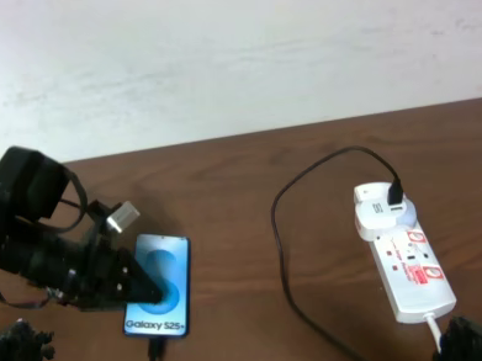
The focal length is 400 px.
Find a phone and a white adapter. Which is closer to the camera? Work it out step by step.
Phone: pixel (154, 319), depth ≈ 48.6 cm
White adapter: pixel (423, 301), depth ≈ 42.3 cm
Compare the depths: 42.3 < 48.6
Closer to the camera: white adapter
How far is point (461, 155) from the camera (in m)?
0.60
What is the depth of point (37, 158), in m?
0.41
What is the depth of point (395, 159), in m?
0.62
